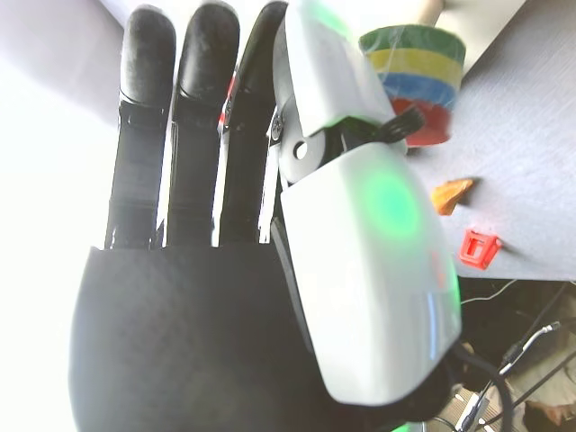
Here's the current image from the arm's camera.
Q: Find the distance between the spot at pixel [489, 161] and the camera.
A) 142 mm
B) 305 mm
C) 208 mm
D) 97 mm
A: C
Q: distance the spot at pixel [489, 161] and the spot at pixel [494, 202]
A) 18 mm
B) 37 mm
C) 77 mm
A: C
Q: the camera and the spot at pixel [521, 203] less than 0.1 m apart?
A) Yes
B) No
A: B
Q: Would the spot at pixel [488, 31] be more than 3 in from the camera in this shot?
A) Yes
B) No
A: A
